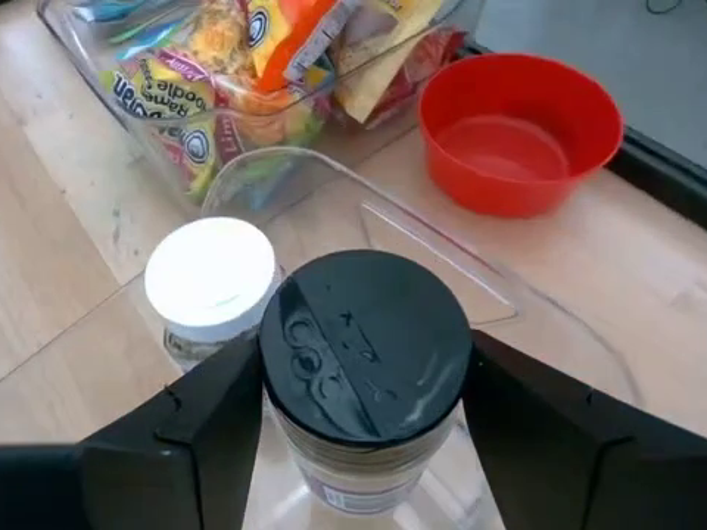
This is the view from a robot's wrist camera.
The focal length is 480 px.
1. Is the camera more than 2 in away from the spot at [532, 414]?
[A] No [B] Yes
[B] Yes
2. What's the camera depth reading for the spot at [426, 205]?
[A] 19.1 in [B] 12.8 in
[B] 12.8 in
3. Compared with the spot at [95, 384], is the spot at [392, 72] closer to the camera?
[A] No [B] Yes
[A] No
4. How far back from the lens is the spot at [109, 121]?
[A] 14.6 in [B] 30.9 in
[A] 14.6 in
5. Please compute the straight-line distance between the spot at [392, 72] and the spot at [109, 121].
[A] 18.1 in [B] 73.0 in [C] 9.0 in [D] 36.4 in
[C] 9.0 in
6. how far away is the spot at [681, 258] from the camera in this shot
[A] 7.9 in [B] 18.0 in [C] 11.9 in
[C] 11.9 in
7. Where along the depth axis is the spot at [619, 268], counting from the camera?
[A] 21.0 in [B] 11.8 in [C] 37.4 in [D] 66.7 in
[B] 11.8 in
